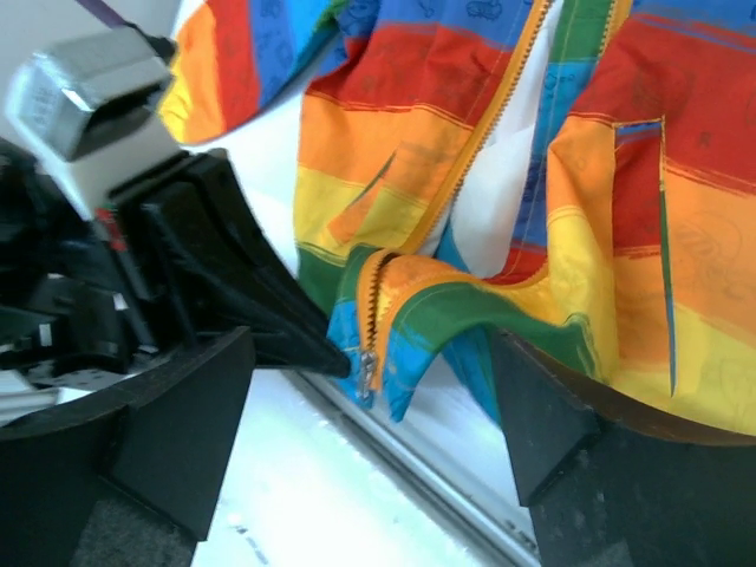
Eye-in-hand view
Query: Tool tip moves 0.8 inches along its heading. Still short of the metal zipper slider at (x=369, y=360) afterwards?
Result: Yes.
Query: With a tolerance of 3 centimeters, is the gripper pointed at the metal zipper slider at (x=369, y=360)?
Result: No.
